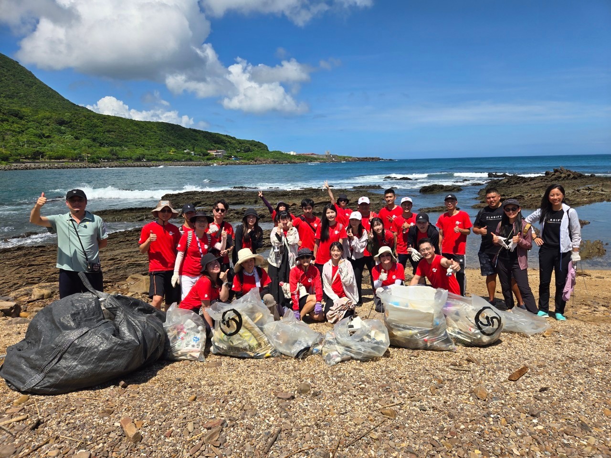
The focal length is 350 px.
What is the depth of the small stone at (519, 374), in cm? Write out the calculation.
Edge pixels: (509, 380), (527, 366)
Real size ≈ 23.3 cm
Apparent size = √((527 − 509)² + (380 − 366)²) = 23 px
Depth = focal length × real size / apparent size = 350 × 23.3 / 23 = 354.6 cm
